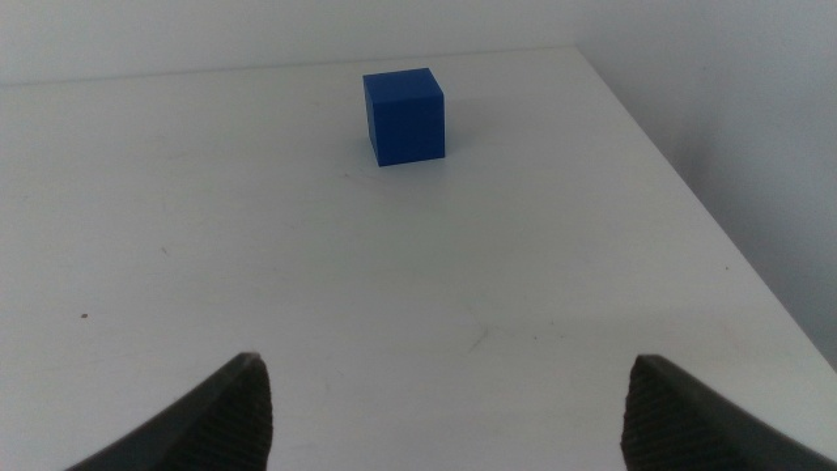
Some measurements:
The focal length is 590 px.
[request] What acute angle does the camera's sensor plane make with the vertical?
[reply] about 37 deg
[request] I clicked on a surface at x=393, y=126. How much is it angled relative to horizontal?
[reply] about 85 deg
